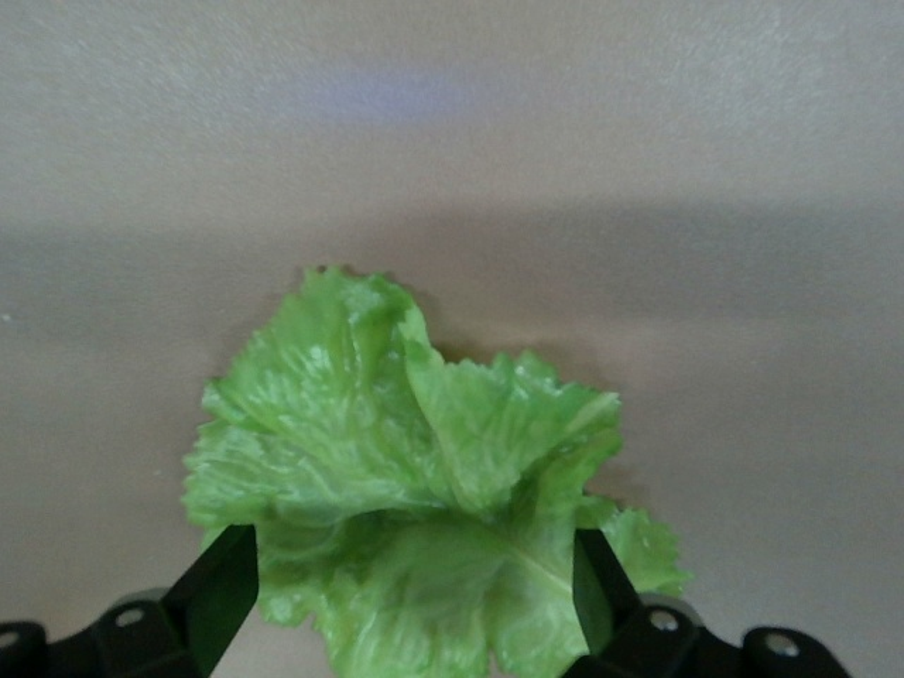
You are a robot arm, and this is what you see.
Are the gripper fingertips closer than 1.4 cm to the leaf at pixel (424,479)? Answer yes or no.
No.
